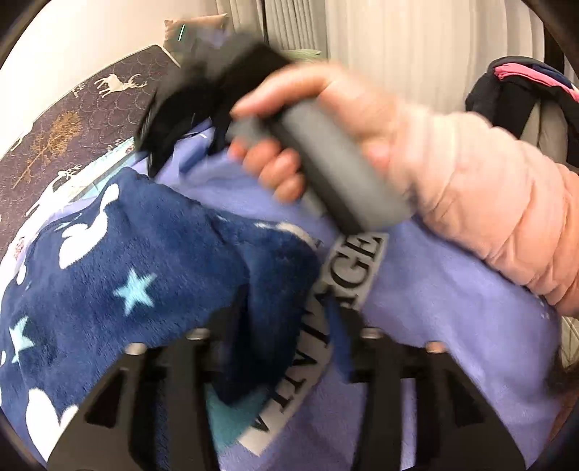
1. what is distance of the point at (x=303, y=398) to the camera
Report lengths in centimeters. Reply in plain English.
Estimated at 9.1 cm.
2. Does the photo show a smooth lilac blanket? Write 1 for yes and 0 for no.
1
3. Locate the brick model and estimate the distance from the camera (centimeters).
The camera can't see the brick model from here.
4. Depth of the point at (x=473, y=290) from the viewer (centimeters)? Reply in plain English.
Approximately 10.9 cm.
